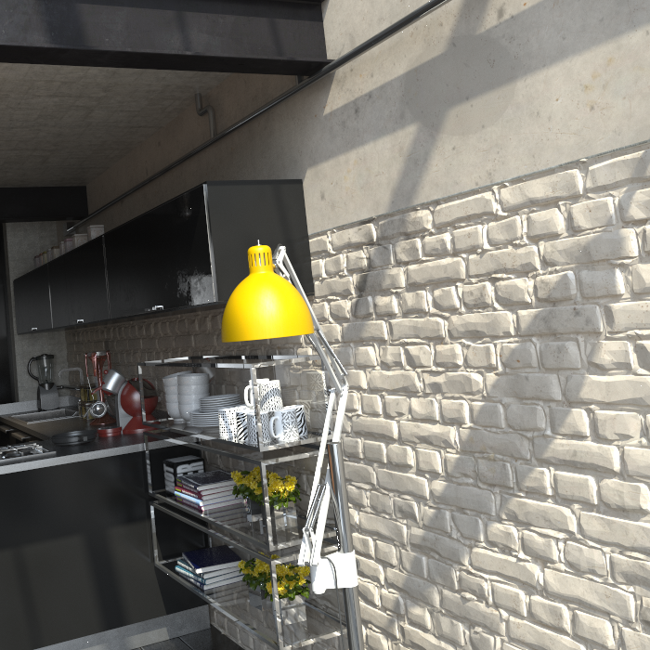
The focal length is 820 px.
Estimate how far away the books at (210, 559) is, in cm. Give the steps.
Edge pixels: (185, 563), (239, 556)
Physical size ≈ 23.1 cm
Size in the image = √((239 - 185)² + (563 - 556)²) = 54 px
Depth = focal length × physical size / size in the image = 820 × 23.1 / 54 = 350.8 cm
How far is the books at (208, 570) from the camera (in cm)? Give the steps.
Edge pixels: (174, 568), (240, 571)
Physical size ≈ 27.7 cm
Size in the image = √((240 - 174)² + (571 - 568)²) = 66 px
Depth = focal length × physical size / size in the image = 820 × 27.7 / 66 = 344.2 cm
